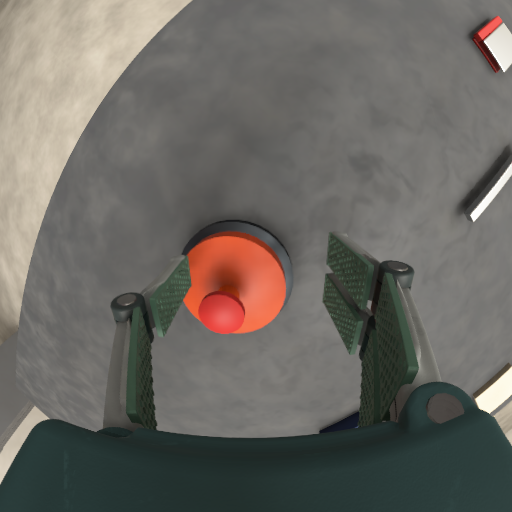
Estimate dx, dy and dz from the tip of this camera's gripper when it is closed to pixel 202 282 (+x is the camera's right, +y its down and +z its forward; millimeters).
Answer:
(-49, 6, 41)

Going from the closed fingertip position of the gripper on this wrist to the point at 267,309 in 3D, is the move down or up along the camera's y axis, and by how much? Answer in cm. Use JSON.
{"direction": "down", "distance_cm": 3.2}

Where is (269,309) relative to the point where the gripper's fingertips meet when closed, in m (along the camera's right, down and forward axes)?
(0.011, 0.032, 0.049)

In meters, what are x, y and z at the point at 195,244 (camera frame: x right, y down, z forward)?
(-0.057, -0.011, 0.231)

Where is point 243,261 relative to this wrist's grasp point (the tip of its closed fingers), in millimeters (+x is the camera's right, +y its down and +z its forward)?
(-12, -12, 32)

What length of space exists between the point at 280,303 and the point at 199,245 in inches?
3.51

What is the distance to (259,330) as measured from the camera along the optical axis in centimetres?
27.4

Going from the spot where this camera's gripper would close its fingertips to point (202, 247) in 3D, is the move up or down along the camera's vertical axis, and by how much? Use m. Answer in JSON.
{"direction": "up", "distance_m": 0.024}

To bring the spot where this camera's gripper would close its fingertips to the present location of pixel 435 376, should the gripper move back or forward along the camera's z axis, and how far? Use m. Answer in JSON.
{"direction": "back", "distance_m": 0.121}

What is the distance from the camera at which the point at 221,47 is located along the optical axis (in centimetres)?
17.4

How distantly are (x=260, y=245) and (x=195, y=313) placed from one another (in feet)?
0.309

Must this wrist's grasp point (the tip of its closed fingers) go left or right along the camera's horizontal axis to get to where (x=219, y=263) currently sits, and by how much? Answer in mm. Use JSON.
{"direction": "left", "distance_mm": 32}

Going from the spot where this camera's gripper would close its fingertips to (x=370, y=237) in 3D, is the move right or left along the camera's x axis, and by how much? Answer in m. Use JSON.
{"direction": "right", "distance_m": 0.110}

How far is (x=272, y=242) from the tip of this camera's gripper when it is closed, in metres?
0.060

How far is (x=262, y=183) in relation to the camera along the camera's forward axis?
219 mm

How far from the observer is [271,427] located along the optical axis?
34.7cm

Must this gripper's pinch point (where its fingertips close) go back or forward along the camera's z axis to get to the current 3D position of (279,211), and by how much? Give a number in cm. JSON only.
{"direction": "forward", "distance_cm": 5.1}

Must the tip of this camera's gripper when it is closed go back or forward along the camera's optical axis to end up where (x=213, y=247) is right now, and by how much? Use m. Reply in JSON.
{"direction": "forward", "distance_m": 0.034}

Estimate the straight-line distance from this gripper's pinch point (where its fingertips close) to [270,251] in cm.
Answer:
4.7

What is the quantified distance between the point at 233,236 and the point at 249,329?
94mm
